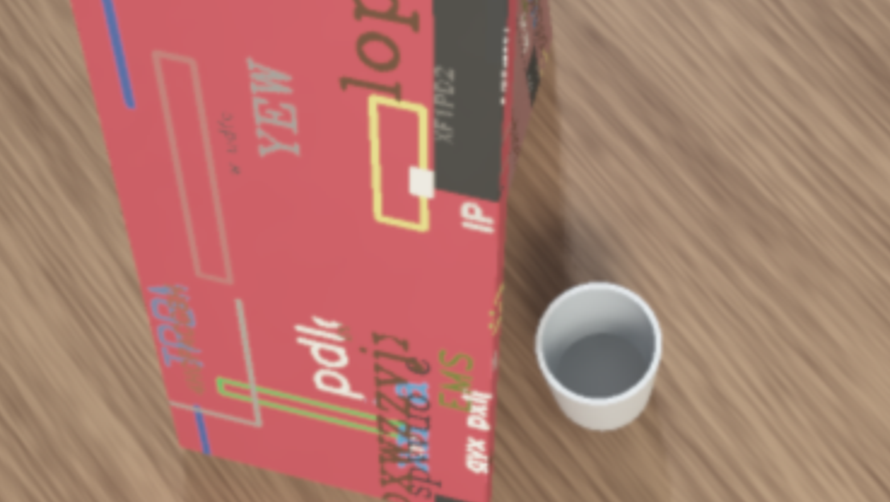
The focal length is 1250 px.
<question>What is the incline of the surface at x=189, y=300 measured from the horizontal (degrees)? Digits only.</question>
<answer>62</answer>
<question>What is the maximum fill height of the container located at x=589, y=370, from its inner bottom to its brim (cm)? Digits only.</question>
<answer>4</answer>
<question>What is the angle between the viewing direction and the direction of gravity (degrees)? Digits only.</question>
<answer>20</answer>
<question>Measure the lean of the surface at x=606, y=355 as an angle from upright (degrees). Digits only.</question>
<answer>90</answer>
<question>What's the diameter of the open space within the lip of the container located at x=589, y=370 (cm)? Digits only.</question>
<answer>3</answer>
